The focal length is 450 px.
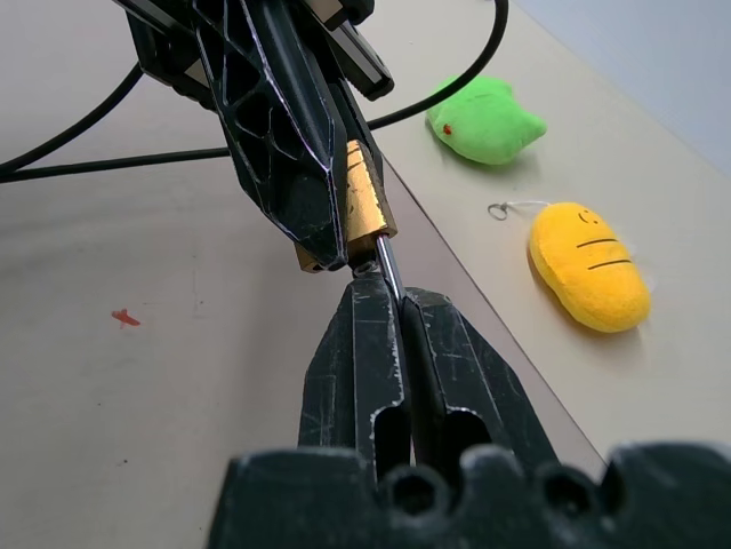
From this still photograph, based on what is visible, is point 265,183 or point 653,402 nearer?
point 265,183

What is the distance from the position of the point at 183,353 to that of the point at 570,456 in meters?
0.203

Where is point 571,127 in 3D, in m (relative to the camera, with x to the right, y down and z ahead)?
(0.205, -0.144, 0.437)

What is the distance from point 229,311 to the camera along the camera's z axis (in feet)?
0.750

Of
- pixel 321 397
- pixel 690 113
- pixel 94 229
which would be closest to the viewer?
pixel 321 397

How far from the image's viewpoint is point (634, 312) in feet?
0.875

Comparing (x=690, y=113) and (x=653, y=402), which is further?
(x=690, y=113)

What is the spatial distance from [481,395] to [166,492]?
0.550 ft

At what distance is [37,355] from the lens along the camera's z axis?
0.649ft

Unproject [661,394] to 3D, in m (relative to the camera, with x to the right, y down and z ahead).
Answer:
(0.182, 0.071, 0.271)

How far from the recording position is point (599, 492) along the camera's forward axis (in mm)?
50

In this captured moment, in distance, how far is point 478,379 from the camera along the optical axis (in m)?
0.066

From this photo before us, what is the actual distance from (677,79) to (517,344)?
40.7cm

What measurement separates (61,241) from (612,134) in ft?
1.577

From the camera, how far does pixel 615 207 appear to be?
0.377 metres

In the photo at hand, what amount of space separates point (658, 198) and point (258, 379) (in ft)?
1.274

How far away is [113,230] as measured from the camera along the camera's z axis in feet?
0.783

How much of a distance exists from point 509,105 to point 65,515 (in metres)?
0.359

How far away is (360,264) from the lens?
11.1cm

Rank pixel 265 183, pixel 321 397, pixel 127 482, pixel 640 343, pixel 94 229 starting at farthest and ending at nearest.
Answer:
pixel 640 343, pixel 94 229, pixel 127 482, pixel 265 183, pixel 321 397

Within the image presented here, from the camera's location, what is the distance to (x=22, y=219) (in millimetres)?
231

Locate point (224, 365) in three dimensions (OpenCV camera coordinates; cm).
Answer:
(-6.4, 4.2, 21.3)

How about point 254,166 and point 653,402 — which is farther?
point 653,402
